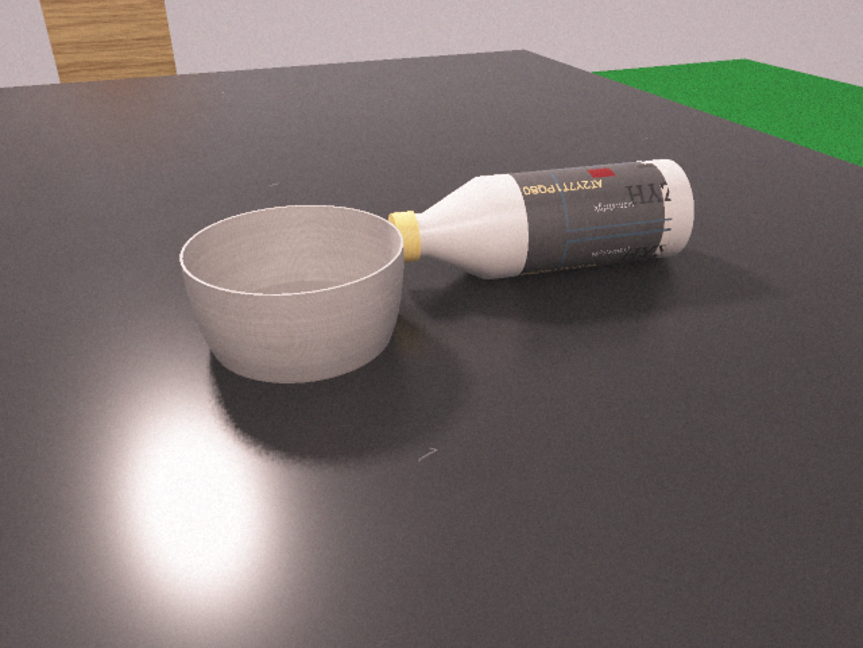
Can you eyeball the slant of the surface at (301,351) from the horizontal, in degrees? 81
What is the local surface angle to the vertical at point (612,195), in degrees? 45
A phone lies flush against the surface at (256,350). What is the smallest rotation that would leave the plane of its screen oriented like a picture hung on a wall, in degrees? 9
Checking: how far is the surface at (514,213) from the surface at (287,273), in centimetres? 13.9
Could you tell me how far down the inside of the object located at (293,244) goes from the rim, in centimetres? 4.6
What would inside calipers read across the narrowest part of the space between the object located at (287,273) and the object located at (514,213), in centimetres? 1.1
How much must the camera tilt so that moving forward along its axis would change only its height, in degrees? 60
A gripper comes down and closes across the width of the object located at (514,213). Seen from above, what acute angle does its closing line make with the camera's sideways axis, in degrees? 75
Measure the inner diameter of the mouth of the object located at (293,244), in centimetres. 11.0
